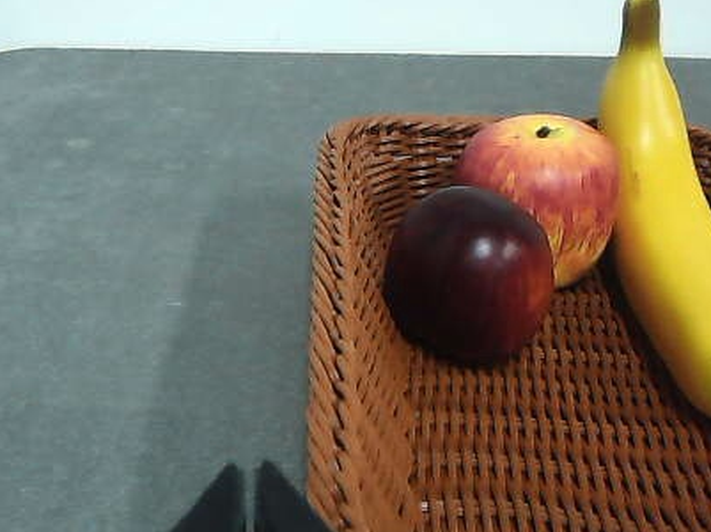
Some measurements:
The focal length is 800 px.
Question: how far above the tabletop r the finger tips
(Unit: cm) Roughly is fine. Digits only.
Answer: 11

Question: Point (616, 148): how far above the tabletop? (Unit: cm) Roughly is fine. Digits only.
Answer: 6

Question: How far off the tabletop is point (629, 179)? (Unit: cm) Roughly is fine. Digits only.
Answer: 6

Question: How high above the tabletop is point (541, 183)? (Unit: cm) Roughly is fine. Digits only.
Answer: 6

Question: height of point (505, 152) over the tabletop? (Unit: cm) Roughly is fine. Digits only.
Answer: 7

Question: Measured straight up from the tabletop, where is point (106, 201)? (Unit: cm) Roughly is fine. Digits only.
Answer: 0

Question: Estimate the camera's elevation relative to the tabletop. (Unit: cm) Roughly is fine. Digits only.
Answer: 20

